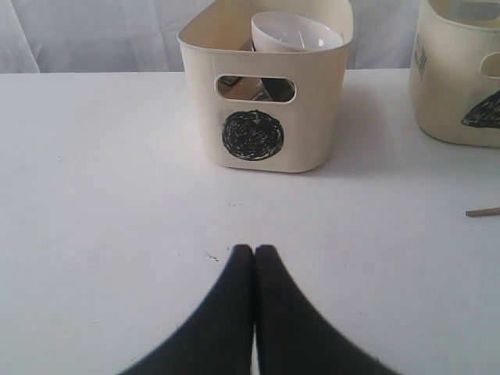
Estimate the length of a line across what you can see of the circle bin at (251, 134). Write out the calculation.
Real size ≈ 15.6 cm
Opposite edges: (188, 86), (341, 86)
Apparent size = 341 − 188 = 153 px
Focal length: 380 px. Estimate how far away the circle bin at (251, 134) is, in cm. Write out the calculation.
Depth = focal length × real size ÷ apparent size = 380 × 15.6 ÷ 153 = 38.7 cm
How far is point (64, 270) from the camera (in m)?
0.328
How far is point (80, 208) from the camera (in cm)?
39.7
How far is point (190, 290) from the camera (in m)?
0.308
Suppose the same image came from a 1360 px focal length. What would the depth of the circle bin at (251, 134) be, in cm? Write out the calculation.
Depth = focal length × real size ÷ apparent size = 1360 × 15.6 ÷ 153 = 138.7 cm
